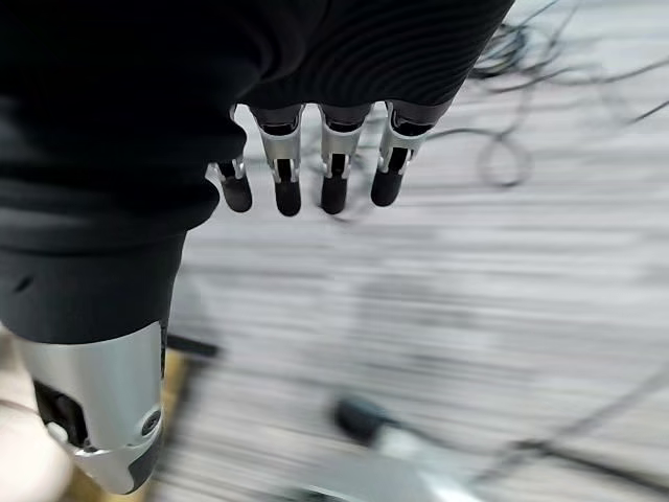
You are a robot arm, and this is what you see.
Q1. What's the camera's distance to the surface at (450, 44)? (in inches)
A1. 2.9 in from the camera.

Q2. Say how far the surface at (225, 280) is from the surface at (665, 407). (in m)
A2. Estimated: 0.832 m.

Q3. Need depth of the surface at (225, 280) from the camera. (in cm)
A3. 77.1 cm, roughly.

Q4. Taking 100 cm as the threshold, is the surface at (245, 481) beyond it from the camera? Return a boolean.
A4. false

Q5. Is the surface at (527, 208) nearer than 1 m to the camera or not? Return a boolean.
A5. true

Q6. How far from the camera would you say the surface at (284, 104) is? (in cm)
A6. Looks like 9.9 cm.

